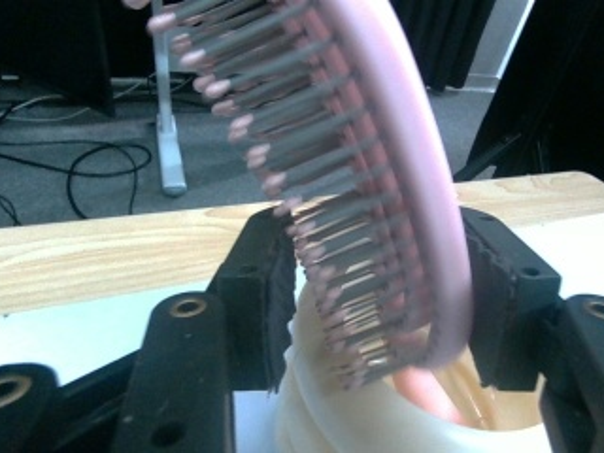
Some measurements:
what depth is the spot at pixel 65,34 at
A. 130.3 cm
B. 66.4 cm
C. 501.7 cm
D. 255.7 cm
A. 130.3 cm
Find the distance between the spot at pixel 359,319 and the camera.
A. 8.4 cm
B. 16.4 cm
A. 8.4 cm
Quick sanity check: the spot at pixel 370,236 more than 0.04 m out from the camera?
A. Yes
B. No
A. Yes
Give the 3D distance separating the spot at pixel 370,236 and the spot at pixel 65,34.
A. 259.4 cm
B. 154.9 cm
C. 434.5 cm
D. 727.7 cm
B. 154.9 cm
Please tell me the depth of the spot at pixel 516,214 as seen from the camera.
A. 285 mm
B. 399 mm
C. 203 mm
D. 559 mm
B. 399 mm
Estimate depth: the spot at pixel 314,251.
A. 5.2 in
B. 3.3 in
B. 3.3 in
